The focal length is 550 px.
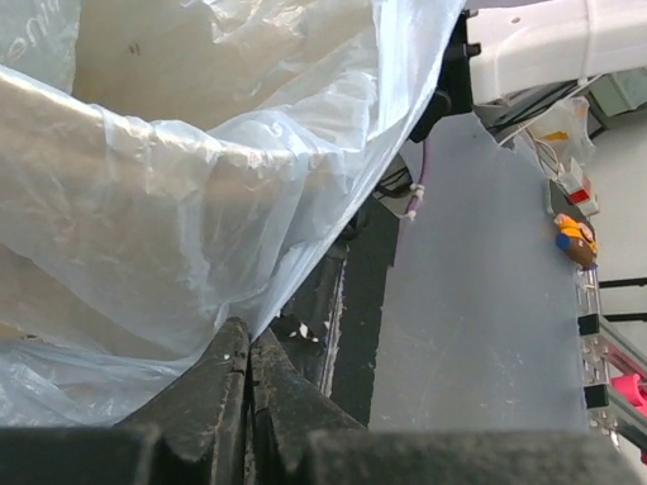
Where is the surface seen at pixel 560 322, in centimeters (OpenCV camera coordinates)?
(31.8, 10.9, 78.0)

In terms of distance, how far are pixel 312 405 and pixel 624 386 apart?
879mm

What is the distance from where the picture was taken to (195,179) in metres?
0.107

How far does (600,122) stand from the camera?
2839 mm

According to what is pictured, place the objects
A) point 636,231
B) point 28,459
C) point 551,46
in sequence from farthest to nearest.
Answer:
point 636,231 > point 551,46 > point 28,459

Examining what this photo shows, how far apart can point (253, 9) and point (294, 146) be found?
109mm

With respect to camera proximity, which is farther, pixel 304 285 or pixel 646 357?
pixel 646 357

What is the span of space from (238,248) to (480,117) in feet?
2.549

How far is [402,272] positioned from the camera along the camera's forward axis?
1.847ft

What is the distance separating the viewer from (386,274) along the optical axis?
54.5cm

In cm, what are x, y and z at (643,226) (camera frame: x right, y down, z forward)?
(136.0, -6.6, 251.6)

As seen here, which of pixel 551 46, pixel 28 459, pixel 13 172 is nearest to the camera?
pixel 28 459

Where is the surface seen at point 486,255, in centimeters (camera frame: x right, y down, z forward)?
(19.8, 1.6, 70.2)

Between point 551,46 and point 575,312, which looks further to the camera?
point 575,312

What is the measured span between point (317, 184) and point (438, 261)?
51.3cm

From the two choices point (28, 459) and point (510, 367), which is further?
point (510, 367)

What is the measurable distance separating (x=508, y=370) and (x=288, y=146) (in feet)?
1.932

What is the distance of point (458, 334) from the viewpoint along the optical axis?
23.40 inches

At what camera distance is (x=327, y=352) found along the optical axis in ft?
1.477

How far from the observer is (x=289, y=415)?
0.081 metres

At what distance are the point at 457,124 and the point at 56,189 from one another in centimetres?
72.7

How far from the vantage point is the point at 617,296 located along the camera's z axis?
7.666 ft

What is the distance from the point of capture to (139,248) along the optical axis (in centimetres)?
11.4
